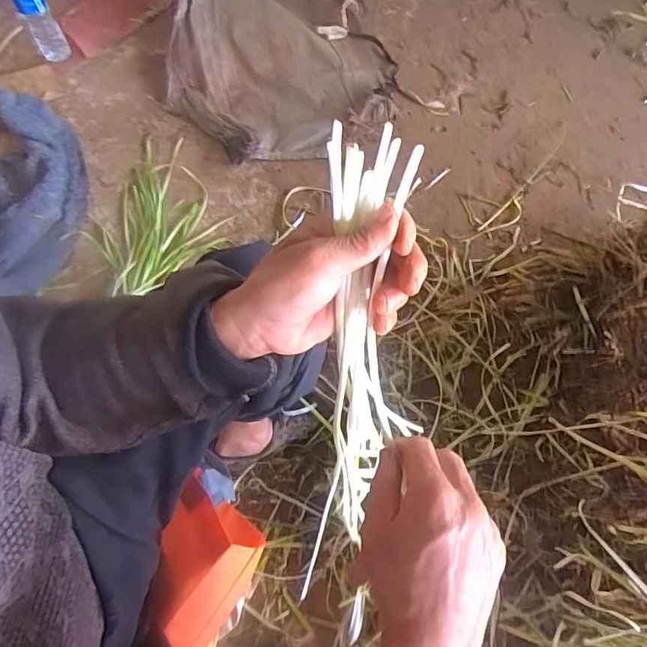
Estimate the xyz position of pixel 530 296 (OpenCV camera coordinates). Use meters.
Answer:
(0.377, -0.049, 0.839)

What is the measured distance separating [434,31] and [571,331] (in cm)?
87.8

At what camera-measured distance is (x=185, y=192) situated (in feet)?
3.32

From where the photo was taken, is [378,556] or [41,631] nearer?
[378,556]

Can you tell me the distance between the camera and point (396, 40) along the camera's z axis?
1.22m

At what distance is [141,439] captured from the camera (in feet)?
1.29

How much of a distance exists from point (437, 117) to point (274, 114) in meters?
0.38

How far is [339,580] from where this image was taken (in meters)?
0.69

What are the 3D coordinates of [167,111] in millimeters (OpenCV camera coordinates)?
(-352, -481, 1095)

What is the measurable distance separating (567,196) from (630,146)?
9.03 inches

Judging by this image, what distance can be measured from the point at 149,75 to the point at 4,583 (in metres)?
1.16

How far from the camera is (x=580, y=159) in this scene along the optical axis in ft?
3.42

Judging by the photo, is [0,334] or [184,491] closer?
[0,334]

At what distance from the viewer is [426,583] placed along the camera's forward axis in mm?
244

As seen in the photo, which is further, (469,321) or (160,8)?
(160,8)

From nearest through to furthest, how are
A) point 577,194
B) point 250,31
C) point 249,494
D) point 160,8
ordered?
point 249,494 < point 577,194 < point 250,31 < point 160,8

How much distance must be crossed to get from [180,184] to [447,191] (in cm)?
57.1

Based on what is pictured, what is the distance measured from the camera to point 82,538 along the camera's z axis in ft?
1.40

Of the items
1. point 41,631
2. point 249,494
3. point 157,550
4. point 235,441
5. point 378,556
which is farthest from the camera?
point 249,494

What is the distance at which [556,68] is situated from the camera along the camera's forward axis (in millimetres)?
1113

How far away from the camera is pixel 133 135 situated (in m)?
1.06

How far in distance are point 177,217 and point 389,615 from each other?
907mm

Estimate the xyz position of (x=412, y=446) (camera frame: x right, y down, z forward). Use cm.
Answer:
(5.6, 7.6, 29.3)
